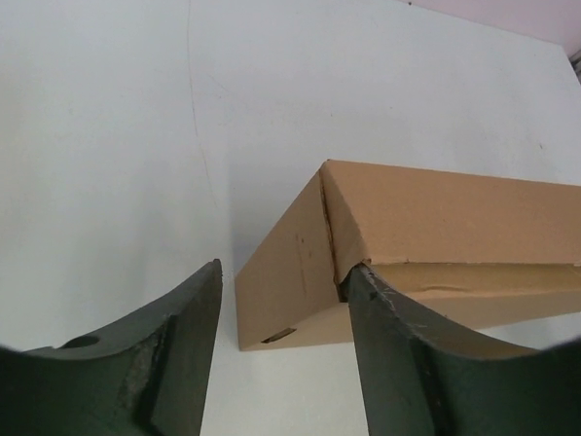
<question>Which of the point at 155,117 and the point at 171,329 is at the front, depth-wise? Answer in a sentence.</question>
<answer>Comparing the point at 155,117 with the point at 171,329, the nearer to the camera is the point at 171,329.</answer>
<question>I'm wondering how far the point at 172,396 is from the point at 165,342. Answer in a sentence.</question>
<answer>Measured in 3D, the distance from the point at 165,342 to the point at 172,396 is 0.6in.</answer>
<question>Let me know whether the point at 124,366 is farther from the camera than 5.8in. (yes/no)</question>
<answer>No.</answer>
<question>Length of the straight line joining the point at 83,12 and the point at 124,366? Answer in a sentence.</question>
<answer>Between the point at 83,12 and the point at 124,366, the distance is 17.2in.</answer>
